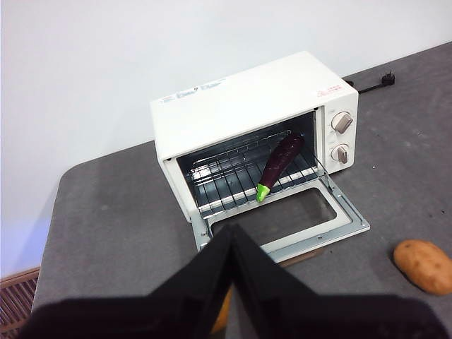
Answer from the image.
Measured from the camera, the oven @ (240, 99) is 60.4 centimetres away.
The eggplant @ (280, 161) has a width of 3.6 centimetres.
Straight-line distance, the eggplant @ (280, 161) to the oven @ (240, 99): 14.0 centimetres.
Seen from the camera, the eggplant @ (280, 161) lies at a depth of 60.0 centimetres.
